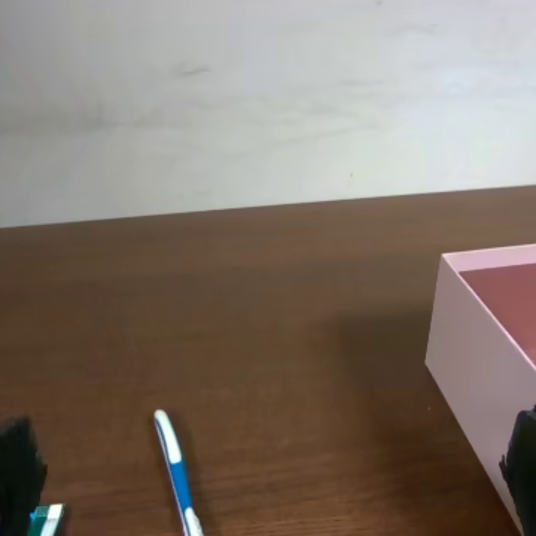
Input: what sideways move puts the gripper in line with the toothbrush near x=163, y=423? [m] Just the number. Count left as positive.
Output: 0.072
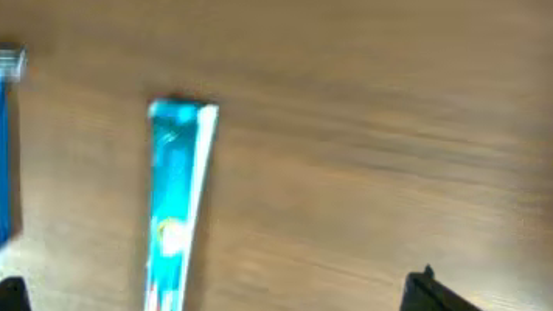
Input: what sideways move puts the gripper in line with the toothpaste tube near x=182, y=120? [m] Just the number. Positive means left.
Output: 0.020
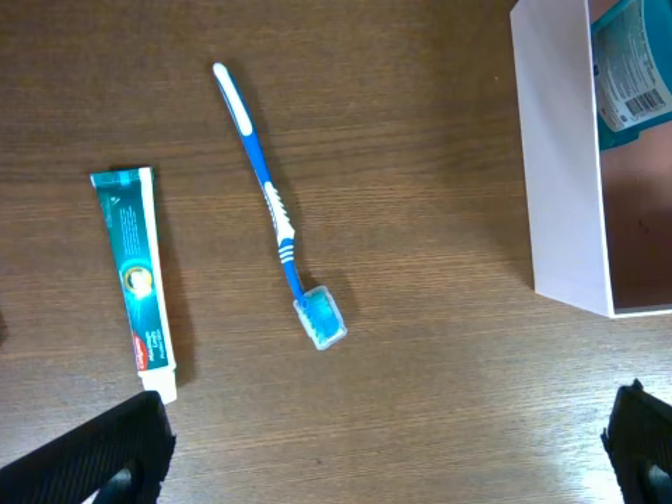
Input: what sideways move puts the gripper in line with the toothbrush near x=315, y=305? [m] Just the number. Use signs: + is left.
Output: 0.048
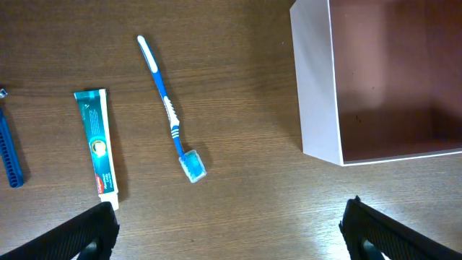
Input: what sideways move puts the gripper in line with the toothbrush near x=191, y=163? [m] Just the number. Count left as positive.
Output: 0.048
